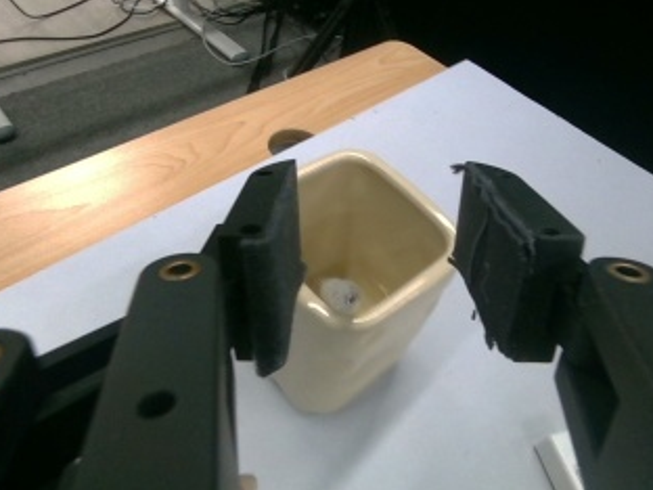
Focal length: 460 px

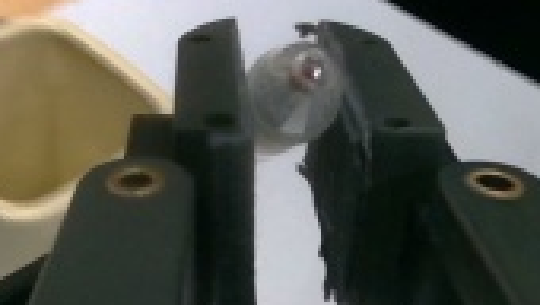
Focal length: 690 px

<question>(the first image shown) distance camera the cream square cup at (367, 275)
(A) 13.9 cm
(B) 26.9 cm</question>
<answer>(B)</answer>
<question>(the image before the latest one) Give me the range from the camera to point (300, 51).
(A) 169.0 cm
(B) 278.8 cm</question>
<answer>(A)</answer>
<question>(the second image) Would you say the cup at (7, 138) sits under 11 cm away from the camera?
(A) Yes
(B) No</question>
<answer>(B)</answer>
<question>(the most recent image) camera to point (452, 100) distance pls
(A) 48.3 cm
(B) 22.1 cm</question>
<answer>(A)</answer>
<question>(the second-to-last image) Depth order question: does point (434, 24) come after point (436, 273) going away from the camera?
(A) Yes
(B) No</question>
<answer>(A)</answer>
